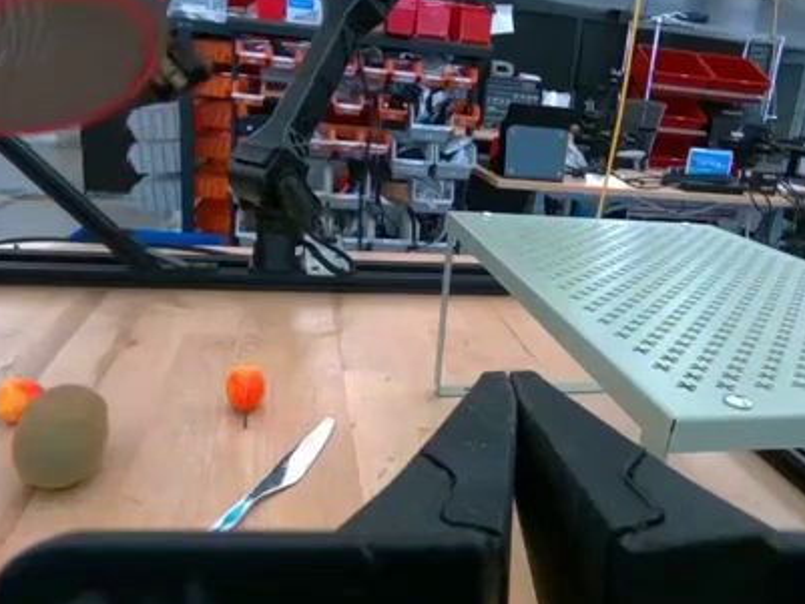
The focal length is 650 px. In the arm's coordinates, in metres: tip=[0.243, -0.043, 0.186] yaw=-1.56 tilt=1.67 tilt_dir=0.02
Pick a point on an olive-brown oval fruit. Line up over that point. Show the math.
Olive-brown oval fruit: at (59, 444)
Spot straight below the gripper: below the image
Offset right in the image ≈ -0.215 m
Offset up in the image ≈ 0.223 m
Image right, in the arm's axes = (cos(yaw), sin(yaw)) = (cos(-1.56), sin(-1.56)) = (0.011, -1.000)
Image up, in the arm's axes = (-sin(yaw), cos(yaw)) = (1.000, 0.011)
Move = offset right * image right + offset up * image up = -0.215 * (0.011, -1.000) + 0.223 * (1.000, 0.011) = (0.221, 0.217) m
Goal = tip + move = (0.243, -0.043) + (0.221, 0.217) = (0.464, 0.174) m
Distance to move = sqrt(0.221^2 + 0.217^2) = 0.310 m
Lined up already (within 0.02 m)? 0.310 >= 0.02, so no
